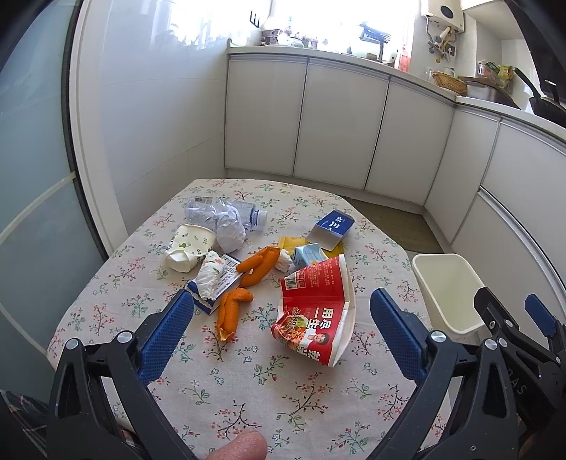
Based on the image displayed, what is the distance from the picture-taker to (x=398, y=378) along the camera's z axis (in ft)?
0.735

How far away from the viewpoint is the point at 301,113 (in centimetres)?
97.1

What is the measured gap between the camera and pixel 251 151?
113.8cm

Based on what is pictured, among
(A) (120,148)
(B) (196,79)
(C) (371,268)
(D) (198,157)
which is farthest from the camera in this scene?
(D) (198,157)

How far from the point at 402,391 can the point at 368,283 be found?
209 mm

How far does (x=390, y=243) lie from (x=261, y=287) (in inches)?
13.16

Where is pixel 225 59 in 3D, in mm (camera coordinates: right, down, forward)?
(-287, -857, 811)

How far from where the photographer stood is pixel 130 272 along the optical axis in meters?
0.326

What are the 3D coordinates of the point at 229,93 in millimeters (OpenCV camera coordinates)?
(-277, -722, 954)

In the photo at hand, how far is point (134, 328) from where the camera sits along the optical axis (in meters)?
0.246

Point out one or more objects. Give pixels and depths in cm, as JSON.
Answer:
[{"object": "crushed plastic bottle", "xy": [226, 212], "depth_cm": 37.9}, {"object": "torn red noodle cup", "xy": [315, 311], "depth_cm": 26.7}, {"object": "paper cup", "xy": [189, 248], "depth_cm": 36.4}, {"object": "small light-blue carton", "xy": [310, 257], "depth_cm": 36.0}, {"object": "worktop", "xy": [248, 396], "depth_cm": 20.3}, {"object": "dark blue box", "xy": [333, 228], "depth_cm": 40.7}]

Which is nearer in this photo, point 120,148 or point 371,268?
point 371,268

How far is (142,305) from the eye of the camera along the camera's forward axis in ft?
0.923

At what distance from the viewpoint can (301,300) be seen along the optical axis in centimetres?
28.3

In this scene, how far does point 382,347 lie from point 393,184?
1049 millimetres

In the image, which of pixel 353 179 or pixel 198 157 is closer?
pixel 198 157

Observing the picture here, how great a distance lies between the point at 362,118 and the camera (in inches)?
36.53

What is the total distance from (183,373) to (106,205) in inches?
13.75
